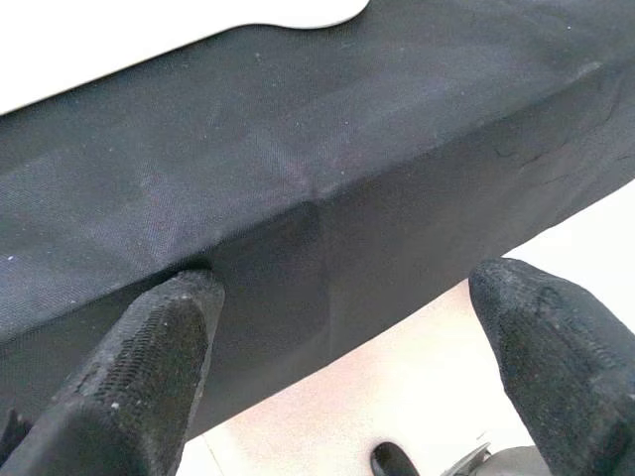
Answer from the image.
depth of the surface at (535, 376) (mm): 73
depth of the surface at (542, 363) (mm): 71
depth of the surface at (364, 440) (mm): 735
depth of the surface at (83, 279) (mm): 100
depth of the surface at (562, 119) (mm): 177
